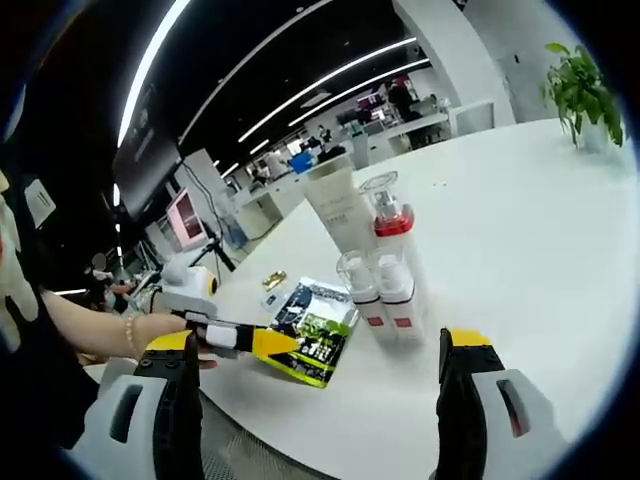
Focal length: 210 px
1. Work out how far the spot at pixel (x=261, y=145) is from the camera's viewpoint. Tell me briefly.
Around 4.90 m.
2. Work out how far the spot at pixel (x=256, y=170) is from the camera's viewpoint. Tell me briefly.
Around 5.09 m.
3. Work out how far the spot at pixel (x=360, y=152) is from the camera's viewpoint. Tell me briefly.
Around 2.11 m.
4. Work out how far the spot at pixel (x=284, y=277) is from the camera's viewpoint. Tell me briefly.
Around 0.50 m.
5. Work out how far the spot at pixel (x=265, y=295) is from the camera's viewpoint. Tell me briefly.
Around 0.47 m.
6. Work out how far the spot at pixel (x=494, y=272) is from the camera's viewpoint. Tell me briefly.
Around 0.20 m.
